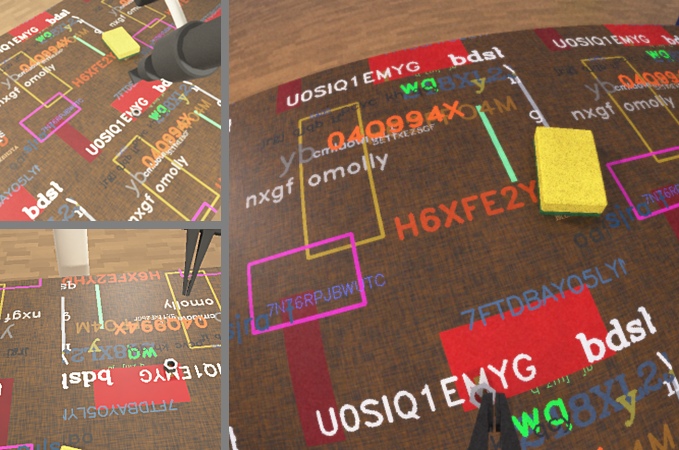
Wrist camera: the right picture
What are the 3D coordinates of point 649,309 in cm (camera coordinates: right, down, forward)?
(17.9, 7.8, 29.0)

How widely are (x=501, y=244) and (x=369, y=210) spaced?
132mm

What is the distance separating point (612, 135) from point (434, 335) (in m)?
0.30

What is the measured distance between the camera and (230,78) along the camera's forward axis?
1.55 m

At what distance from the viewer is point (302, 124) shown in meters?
0.41

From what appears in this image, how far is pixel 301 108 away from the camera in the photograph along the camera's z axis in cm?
42.9

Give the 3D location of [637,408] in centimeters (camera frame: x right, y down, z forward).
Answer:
(15.4, 15.7, 24.9)

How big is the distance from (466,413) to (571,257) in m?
0.17

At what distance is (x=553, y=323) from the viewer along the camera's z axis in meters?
0.29

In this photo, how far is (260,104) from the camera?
0.44 m

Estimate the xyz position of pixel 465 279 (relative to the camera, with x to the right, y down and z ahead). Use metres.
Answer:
(0.010, 0.048, 0.313)

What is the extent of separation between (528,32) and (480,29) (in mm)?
1302

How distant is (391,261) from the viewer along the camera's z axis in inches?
12.75

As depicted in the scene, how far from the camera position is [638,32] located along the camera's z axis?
0.51 meters

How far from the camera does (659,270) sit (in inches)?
12.12

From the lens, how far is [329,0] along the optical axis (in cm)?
187.6
